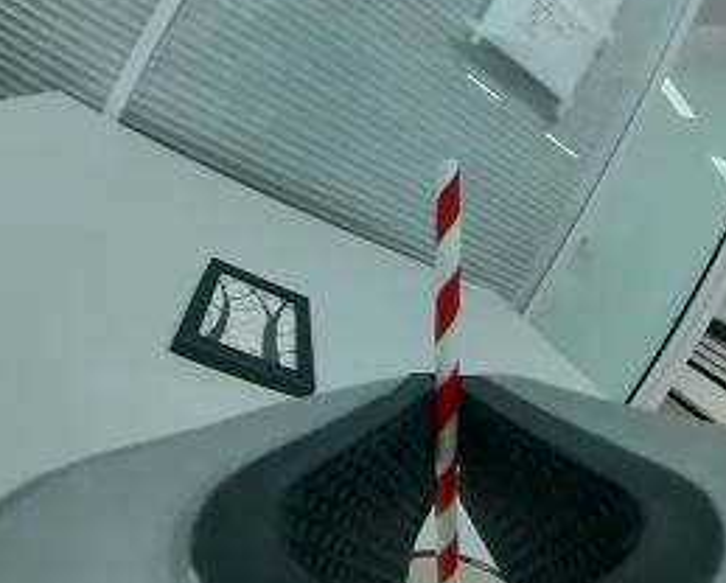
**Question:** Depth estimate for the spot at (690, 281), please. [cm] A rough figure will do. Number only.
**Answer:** 149

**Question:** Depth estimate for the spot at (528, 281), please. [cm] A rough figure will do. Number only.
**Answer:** 114

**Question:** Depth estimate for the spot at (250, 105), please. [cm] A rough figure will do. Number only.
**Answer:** 75

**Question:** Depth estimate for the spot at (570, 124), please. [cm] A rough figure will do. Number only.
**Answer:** 93

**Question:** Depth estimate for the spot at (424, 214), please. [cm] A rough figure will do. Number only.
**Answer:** 95

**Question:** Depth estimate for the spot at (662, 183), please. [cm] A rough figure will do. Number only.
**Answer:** 120

